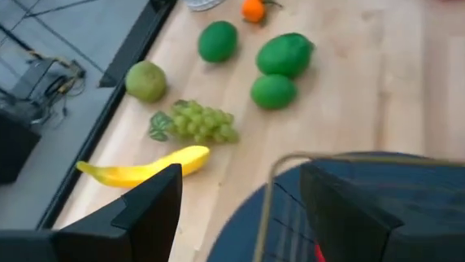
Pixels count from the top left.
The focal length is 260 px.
- the pear at (146, 85) span across: 79 millimeters
- farther from camera (the pear at (146, 85) vs the basket at (289, 257)): The pear
- spatial distance the basket at (289, 257) to the orange pepper at (253, 8): 435 millimeters
